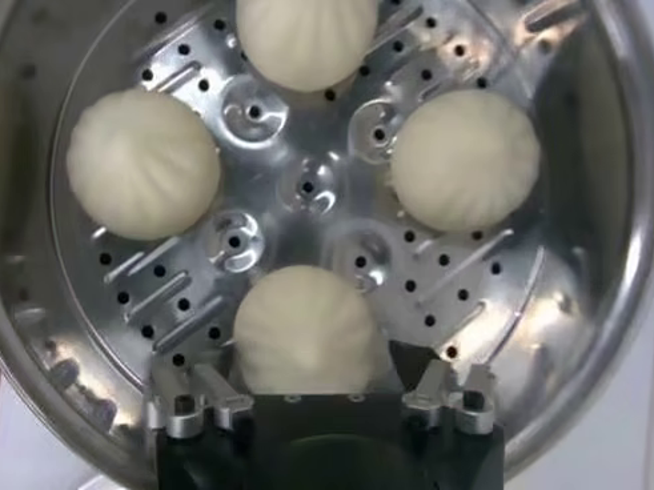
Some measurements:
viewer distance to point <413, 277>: 25.6 centimetres
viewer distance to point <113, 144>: 19.1 centimetres
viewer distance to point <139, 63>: 23.9 centimetres
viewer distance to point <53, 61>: 21.4 centimetres
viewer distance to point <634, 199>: 19.7 centimetres
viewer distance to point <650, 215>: 19.3 centimetres
